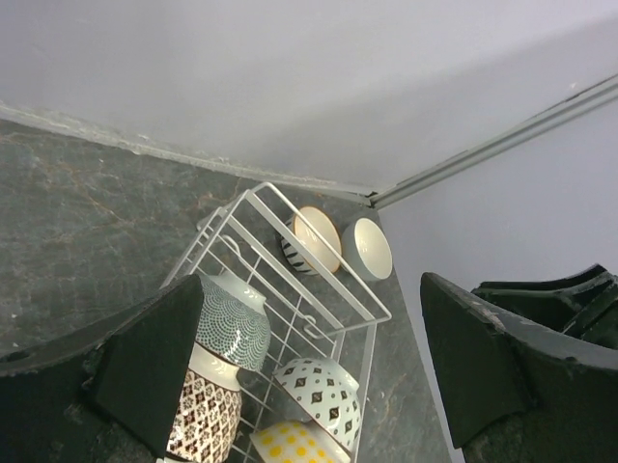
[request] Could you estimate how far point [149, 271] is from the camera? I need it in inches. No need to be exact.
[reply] 17 inches
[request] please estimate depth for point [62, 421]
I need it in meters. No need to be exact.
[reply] 0.07 meters
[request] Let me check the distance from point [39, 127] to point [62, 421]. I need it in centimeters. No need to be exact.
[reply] 42 centimeters
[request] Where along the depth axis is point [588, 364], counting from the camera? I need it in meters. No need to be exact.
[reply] 0.06 meters
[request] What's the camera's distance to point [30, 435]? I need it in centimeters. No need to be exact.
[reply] 6 centimeters
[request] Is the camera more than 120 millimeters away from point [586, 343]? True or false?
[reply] false
